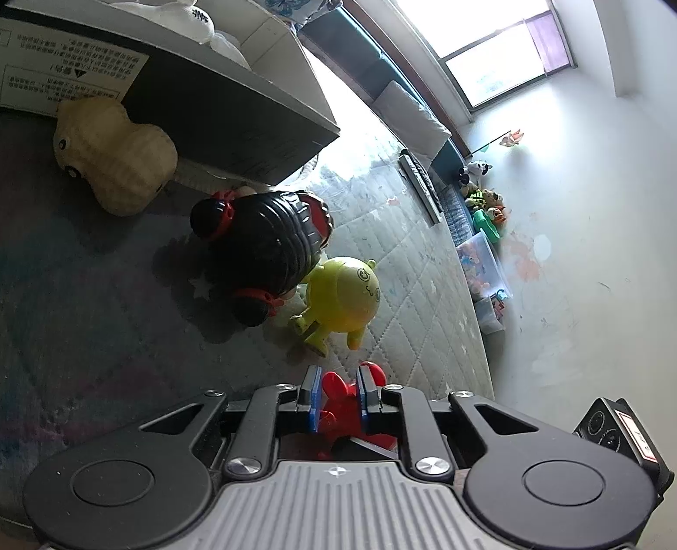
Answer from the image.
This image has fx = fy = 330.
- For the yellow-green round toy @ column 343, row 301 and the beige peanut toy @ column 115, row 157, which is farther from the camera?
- The yellow-green round toy
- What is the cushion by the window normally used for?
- Leaning or resting on
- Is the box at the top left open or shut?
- The box is open at the top, with white items visible inside.
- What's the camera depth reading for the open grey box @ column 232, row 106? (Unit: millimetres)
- 155 millimeters
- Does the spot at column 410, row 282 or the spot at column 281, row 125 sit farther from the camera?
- The spot at column 410, row 282
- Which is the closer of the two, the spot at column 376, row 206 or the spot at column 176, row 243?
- The spot at column 176, row 243
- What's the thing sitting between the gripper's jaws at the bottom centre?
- It's a small shiny red toy with rounded ear-like parts.
